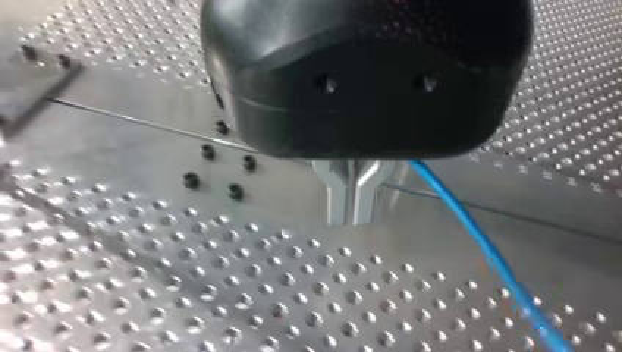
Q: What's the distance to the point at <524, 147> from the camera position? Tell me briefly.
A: The depth of the point at <524, 147> is 382 mm.
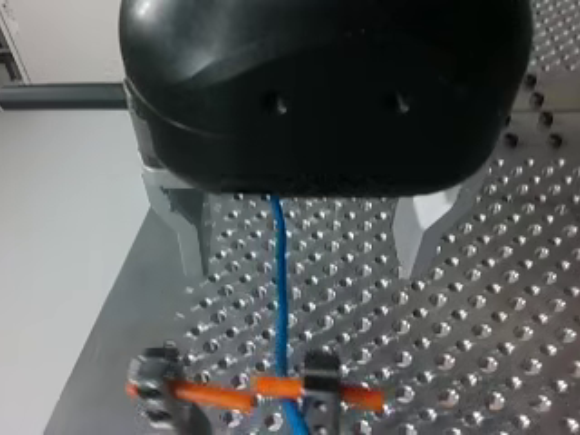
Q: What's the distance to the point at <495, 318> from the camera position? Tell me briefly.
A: The depth of the point at <495, 318> is 295 mm.
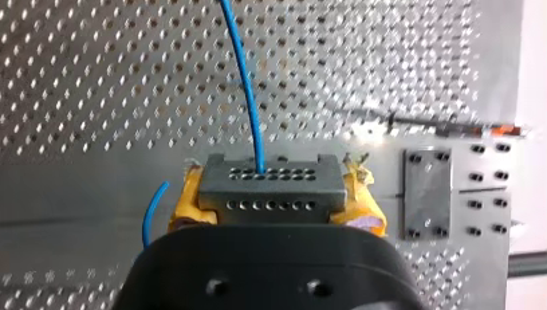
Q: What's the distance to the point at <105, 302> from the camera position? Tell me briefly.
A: The depth of the point at <105, 302> is 427 mm.
